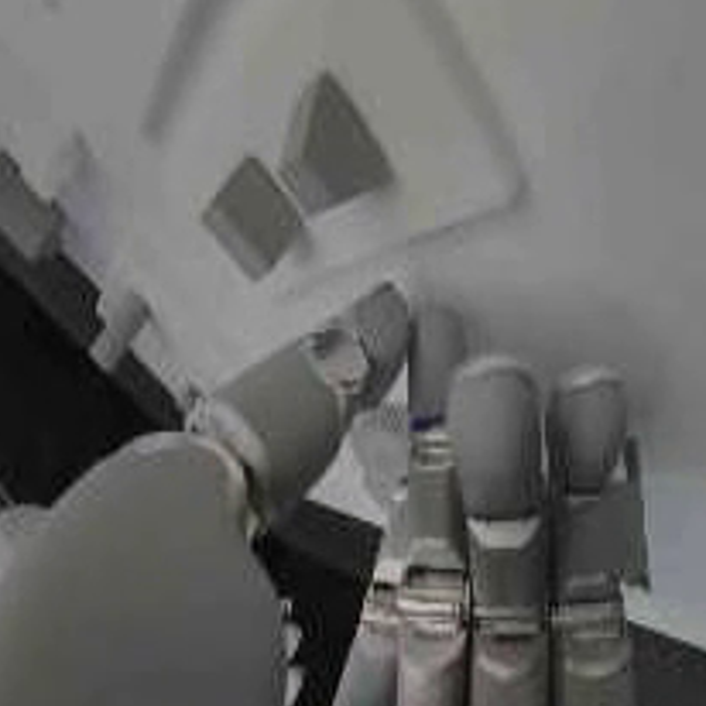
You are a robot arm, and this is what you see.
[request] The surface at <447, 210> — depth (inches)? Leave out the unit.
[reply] 3.7
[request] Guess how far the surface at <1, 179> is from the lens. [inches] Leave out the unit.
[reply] 8.4
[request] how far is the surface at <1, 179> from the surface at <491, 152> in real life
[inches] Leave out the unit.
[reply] 10.2
